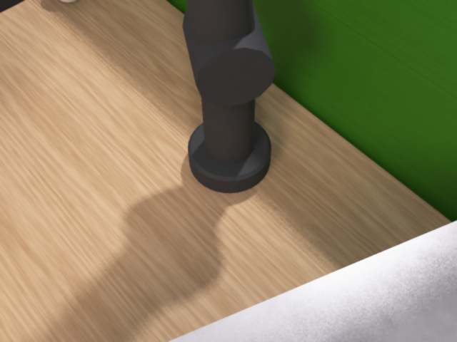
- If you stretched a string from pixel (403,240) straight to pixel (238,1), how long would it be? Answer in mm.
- 353 millimetres.
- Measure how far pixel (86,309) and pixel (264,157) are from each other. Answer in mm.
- 277 millimetres.
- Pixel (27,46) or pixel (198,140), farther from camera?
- Pixel (27,46).
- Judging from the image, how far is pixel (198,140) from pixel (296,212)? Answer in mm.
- 154 millimetres.
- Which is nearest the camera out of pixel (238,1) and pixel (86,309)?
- Pixel (238,1).
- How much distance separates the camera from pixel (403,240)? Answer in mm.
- 702 millimetres.
